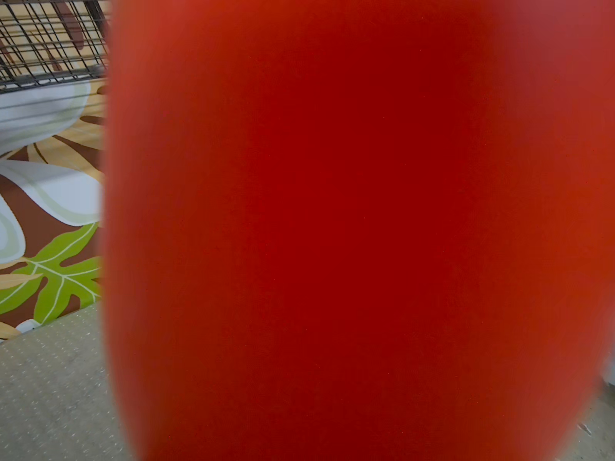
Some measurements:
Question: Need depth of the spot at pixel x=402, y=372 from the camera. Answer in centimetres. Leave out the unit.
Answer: 8.9

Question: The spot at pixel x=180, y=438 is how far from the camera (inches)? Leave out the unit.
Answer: 7.2

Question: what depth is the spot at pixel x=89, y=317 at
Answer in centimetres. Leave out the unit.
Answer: 38.8

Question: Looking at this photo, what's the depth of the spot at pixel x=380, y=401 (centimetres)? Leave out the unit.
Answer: 8.6

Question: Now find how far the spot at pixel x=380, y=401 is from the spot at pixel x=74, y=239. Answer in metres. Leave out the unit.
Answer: 0.498

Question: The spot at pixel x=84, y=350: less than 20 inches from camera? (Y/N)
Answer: Y

